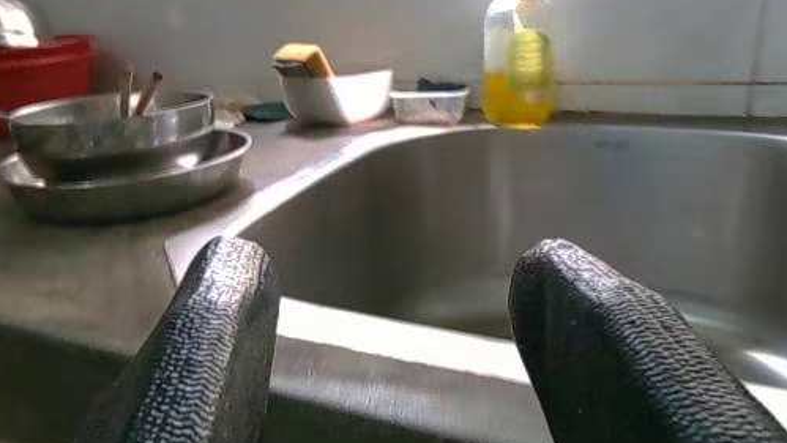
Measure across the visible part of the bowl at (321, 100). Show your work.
Physical size ≈ 11.3 cm
Edges: (286, 103), (388, 96)
Size in pixels = √((388 - 286)² + (103 - 96)²) = 102 px
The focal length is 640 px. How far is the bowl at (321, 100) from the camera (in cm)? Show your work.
Depth = focal length × physical size / size in pixels = 640 × 11.3 / 102 = 70.9 cm
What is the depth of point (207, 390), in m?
0.06
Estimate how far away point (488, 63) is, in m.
0.66
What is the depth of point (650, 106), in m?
0.65
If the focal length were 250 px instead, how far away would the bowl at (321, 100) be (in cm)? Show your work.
Depth = focal length × physical size / size in pixels = 250 × 11.3 / 102 = 27.7 cm
